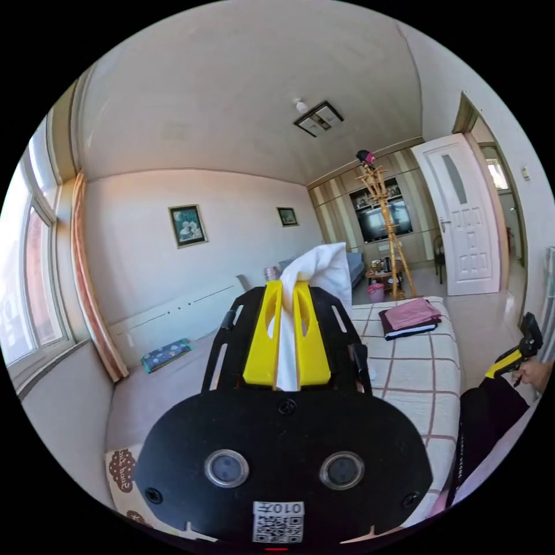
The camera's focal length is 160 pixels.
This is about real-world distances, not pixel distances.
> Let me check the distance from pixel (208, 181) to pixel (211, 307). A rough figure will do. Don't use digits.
two hundred eight centimetres
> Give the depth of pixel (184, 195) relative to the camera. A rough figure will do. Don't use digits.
two hundred four centimetres
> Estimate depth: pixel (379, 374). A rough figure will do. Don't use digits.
fifty-eight centimetres
